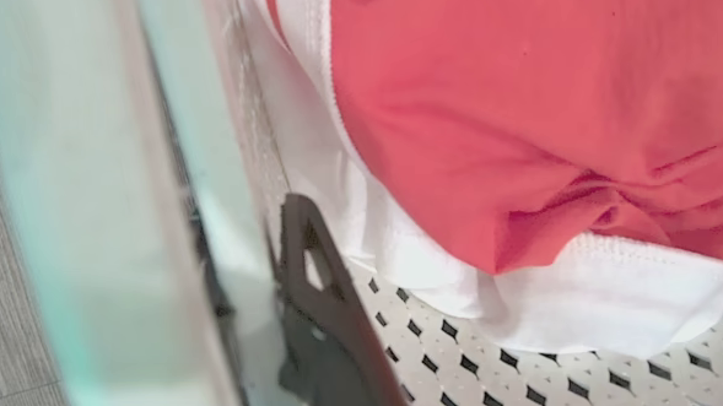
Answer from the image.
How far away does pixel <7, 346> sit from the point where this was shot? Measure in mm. around 390 mm
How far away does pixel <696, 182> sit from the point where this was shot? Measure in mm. around 170 mm
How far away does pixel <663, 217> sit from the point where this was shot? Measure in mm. around 180 mm
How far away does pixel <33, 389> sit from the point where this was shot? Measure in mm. around 402 mm
